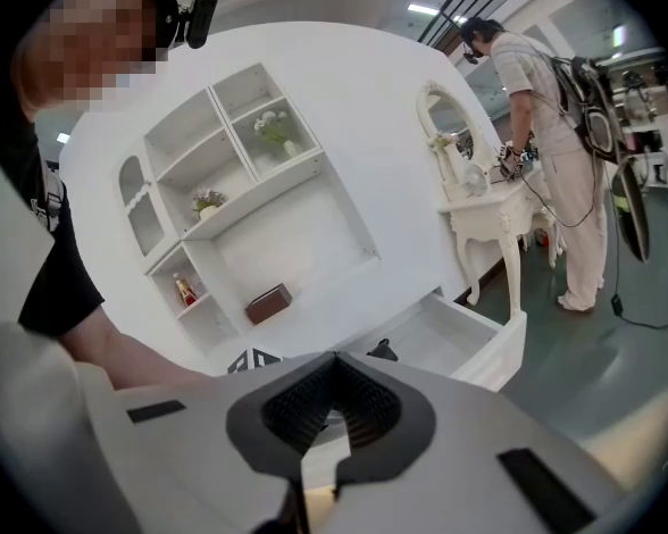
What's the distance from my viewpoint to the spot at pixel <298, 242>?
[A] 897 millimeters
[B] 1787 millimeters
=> [A]
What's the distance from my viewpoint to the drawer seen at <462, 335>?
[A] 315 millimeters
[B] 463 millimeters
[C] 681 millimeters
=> [A]
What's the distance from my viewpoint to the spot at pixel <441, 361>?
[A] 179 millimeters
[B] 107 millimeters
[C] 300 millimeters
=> [C]
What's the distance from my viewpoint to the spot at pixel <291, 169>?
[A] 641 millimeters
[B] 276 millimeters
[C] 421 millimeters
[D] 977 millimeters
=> [A]
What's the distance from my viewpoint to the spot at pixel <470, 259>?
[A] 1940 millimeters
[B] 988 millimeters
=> [B]
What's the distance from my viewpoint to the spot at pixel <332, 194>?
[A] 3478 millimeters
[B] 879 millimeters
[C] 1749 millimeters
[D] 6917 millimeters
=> [B]
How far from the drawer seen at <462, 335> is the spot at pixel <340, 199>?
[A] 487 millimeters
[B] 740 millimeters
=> [B]
